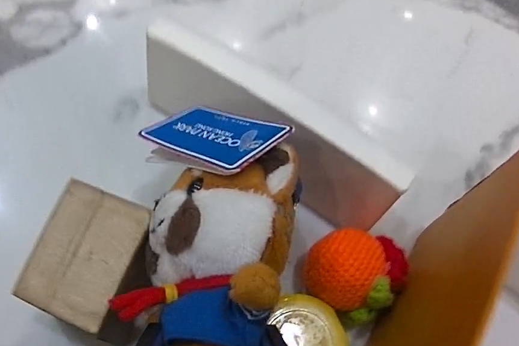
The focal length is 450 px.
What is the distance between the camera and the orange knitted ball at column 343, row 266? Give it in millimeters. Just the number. 203
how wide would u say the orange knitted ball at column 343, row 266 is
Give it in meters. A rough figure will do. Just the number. 0.03
